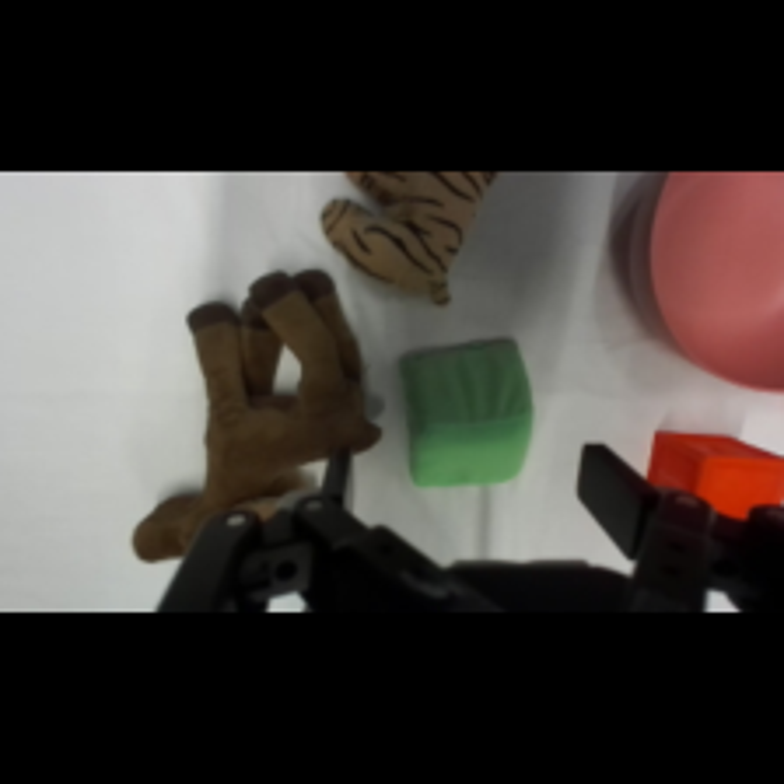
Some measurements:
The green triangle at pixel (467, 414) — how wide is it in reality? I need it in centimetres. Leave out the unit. 8.2
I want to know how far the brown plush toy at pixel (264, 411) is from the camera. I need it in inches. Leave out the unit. 10.6
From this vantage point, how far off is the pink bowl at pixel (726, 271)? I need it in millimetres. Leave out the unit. 286
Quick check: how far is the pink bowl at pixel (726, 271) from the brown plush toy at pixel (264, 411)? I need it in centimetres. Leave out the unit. 32.1
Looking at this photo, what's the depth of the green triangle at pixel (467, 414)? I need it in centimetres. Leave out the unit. 28.1
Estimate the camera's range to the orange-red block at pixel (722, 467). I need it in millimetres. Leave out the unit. 272
